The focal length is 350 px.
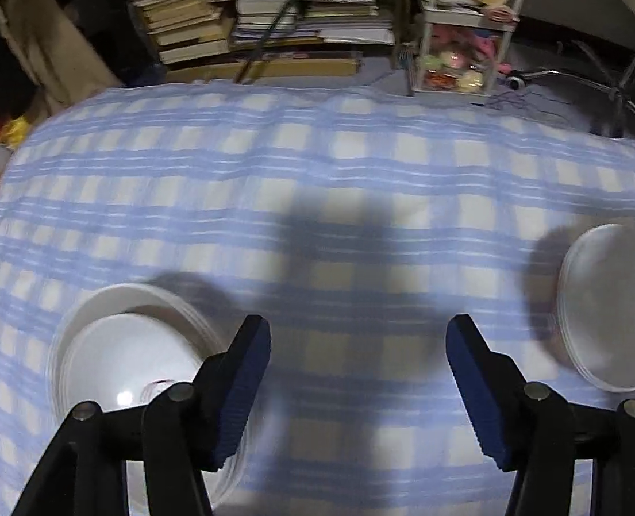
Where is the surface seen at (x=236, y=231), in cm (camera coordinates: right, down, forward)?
(-5.9, -1.9, 25.3)

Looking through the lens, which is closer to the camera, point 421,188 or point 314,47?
point 421,188

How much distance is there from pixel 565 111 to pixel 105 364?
3.730 ft

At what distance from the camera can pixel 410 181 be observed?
262 mm

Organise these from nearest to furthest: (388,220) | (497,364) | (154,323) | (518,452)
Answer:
(518,452), (497,364), (154,323), (388,220)

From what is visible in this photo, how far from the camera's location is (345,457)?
19.7 cm

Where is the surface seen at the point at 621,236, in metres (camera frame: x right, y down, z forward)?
(0.203, -0.010, 0.174)

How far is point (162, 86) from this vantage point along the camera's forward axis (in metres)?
0.384

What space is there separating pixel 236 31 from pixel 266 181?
0.769 metres

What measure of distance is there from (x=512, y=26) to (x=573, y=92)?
48.5 centimetres

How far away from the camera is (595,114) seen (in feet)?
2.494

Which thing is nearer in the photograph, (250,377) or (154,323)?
(250,377)

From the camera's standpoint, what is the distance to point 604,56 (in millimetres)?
838

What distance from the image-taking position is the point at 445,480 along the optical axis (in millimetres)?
184

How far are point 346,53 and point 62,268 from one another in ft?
2.858

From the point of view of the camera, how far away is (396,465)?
0.191m

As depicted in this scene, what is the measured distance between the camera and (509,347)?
209 millimetres

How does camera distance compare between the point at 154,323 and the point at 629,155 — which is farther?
the point at 629,155

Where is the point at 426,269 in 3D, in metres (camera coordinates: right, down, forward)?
(0.073, 0.008, 0.233)

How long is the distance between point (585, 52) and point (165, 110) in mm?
1152

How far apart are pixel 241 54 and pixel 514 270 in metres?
0.902

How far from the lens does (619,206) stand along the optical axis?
23.2cm

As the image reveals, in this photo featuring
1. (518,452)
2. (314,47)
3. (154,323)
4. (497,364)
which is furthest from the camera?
(314,47)
